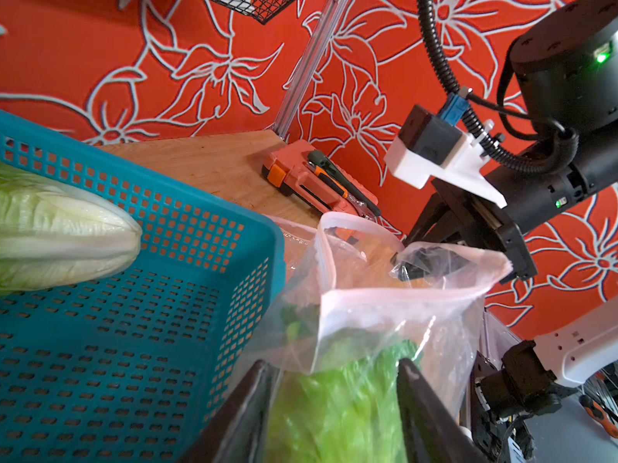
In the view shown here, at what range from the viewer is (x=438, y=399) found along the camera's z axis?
72 mm

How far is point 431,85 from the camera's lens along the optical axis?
0.601 metres

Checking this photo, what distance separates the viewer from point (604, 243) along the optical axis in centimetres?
52.9

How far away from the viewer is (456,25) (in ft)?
1.763

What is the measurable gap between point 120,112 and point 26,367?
35.9 cm

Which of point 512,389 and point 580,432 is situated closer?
point 512,389

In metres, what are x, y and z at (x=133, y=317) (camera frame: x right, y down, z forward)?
(-0.187, 0.086, 0.302)

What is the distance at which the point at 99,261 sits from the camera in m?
0.266

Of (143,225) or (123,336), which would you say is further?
(143,225)

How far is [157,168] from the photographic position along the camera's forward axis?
46.4 centimetres

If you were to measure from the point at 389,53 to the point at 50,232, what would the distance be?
705mm

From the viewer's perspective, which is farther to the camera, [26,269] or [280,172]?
[280,172]

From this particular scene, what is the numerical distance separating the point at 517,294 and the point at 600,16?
2.330 feet

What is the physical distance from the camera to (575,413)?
59.4 cm

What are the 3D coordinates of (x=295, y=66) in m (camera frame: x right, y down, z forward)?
(-0.034, -0.425, 0.708)

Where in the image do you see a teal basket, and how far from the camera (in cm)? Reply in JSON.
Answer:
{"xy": [117, 340], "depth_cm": 28.0}

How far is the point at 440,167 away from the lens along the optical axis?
0.194 metres

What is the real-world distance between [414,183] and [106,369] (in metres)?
0.319
